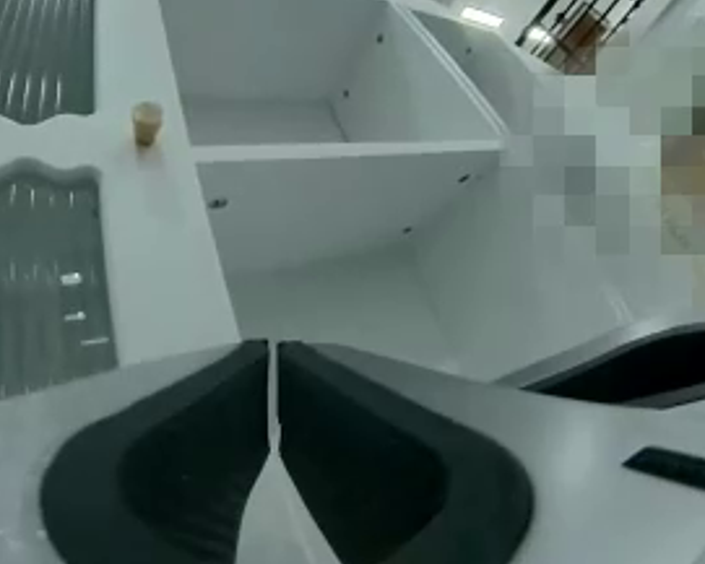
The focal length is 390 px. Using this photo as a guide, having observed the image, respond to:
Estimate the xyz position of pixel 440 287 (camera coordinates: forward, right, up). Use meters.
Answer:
(0.597, 0.129, -0.010)

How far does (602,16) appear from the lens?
3.511 m

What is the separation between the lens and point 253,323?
1.513 feet

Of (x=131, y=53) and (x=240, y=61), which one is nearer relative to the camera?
(x=131, y=53)

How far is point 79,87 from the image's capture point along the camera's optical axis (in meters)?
0.199

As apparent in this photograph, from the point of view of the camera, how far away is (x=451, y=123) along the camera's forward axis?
510 mm

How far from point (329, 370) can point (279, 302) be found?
39.8cm

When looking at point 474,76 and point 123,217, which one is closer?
point 123,217

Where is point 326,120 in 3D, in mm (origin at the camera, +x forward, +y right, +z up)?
(684, -42, 294)

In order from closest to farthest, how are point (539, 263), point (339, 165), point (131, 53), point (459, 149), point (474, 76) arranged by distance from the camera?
point (131, 53), point (339, 165), point (459, 149), point (539, 263), point (474, 76)

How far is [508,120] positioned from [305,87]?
0.407m

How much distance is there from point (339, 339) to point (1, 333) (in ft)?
1.302

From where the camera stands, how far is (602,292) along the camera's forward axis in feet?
1.384

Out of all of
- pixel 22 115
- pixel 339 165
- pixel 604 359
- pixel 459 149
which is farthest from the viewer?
pixel 459 149

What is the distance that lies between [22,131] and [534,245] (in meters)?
0.509

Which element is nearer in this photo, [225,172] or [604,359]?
[604,359]

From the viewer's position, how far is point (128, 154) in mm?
200

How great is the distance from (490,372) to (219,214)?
430 mm

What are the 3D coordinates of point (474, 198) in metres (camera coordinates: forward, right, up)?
(0.514, 0.163, 0.103)

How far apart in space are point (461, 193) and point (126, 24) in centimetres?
44.7

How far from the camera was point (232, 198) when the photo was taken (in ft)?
0.980

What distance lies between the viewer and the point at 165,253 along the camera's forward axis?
0.193 m

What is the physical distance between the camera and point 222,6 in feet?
1.351
